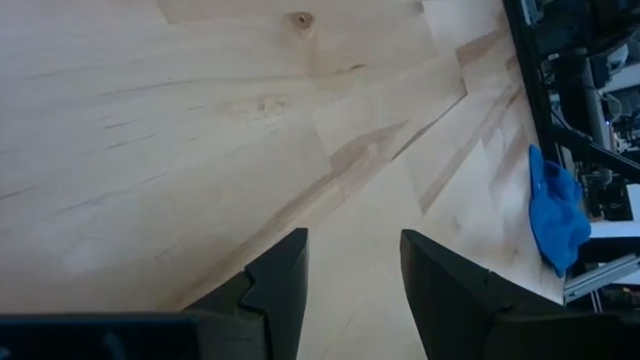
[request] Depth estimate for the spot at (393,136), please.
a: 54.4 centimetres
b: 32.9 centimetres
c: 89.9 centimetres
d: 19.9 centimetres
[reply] d
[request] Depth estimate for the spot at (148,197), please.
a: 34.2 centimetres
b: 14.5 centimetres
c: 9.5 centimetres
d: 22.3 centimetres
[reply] c
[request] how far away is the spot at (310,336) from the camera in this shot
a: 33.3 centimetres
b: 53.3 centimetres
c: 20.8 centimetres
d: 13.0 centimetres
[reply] d
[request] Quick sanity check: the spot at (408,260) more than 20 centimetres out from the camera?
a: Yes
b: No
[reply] b
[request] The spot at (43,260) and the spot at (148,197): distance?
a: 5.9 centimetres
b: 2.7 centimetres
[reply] b
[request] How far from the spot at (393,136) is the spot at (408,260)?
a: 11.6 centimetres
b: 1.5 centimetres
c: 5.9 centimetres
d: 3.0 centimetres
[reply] a
